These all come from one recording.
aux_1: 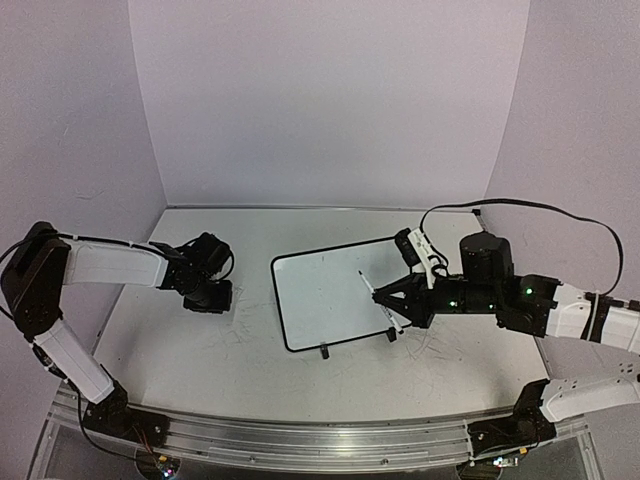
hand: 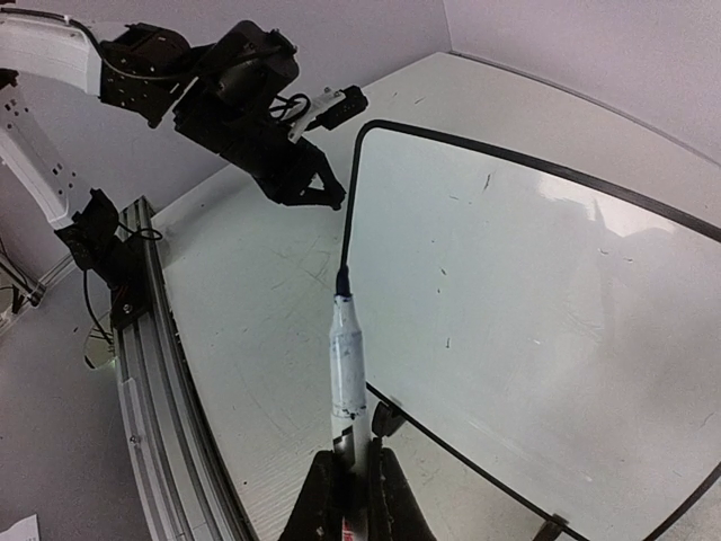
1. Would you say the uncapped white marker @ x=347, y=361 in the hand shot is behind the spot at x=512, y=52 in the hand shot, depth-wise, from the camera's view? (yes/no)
No
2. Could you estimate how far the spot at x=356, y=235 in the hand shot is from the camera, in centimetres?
28.7
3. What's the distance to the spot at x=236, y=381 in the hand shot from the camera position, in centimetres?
38.6
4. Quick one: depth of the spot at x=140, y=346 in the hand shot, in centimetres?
45.1
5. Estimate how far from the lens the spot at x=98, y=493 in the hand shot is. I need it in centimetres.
32.7
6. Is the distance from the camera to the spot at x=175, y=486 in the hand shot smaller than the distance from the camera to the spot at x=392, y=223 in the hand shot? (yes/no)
No
